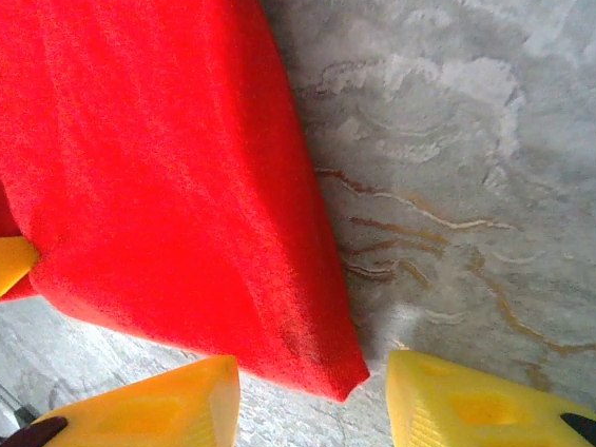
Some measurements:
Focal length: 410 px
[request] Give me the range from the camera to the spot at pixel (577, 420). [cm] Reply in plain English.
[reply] From the lens, the spot at pixel (577, 420) is about 6.1 cm away.
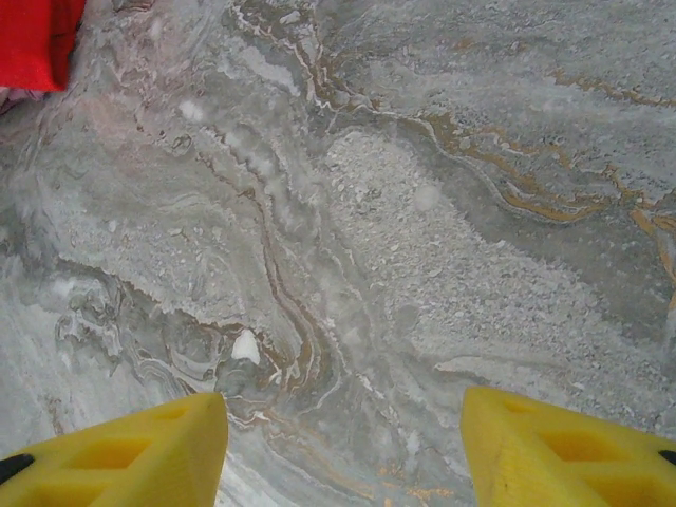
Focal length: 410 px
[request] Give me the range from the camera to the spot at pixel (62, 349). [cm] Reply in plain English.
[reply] From the lens, the spot at pixel (62, 349) is about 33.6 cm away.
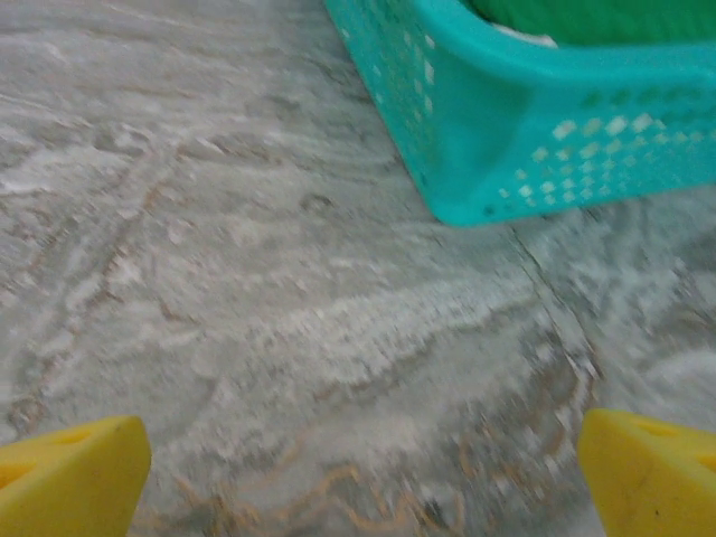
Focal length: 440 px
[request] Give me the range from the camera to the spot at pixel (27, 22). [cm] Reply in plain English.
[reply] From the lens, the spot at pixel (27, 22) is about 26.6 cm away.
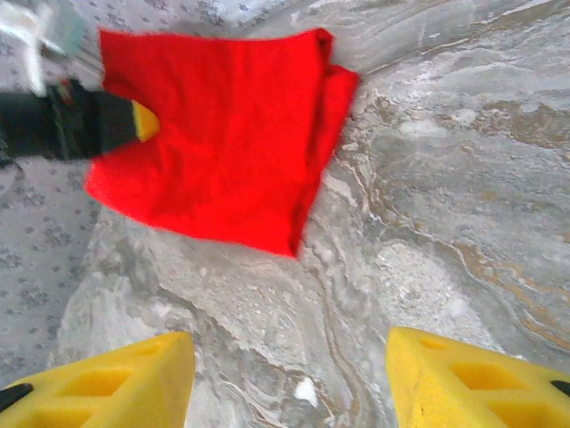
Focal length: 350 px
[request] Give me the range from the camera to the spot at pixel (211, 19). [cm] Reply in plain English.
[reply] From the lens, the spot at pixel (211, 19) is about 53.4 cm away.
